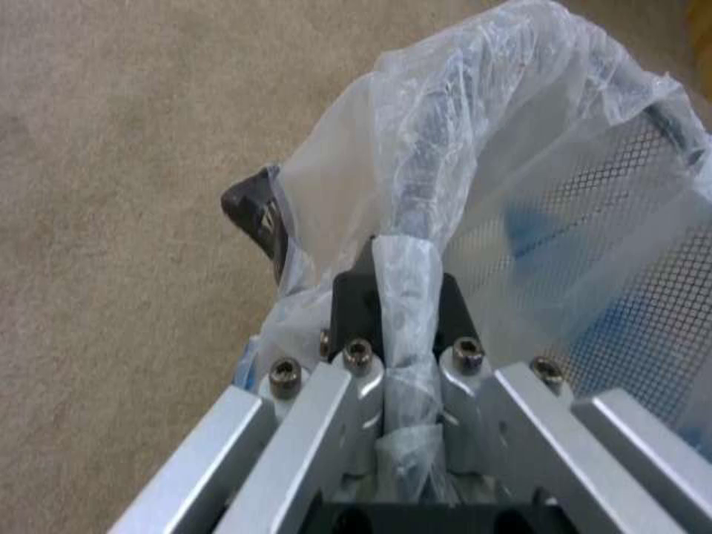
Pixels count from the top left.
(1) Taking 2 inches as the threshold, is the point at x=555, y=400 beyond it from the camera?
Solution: Yes
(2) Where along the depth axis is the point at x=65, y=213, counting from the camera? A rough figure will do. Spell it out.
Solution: Fifteen inches
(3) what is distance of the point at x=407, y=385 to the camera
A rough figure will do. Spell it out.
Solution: Four inches
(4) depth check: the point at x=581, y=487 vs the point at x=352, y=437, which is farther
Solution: The point at x=352, y=437
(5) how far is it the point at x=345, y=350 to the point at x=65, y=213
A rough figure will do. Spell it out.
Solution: Sixteen inches
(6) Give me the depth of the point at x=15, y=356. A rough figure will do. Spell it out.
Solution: Twelve inches
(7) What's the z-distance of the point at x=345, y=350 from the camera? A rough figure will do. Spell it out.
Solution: Four inches
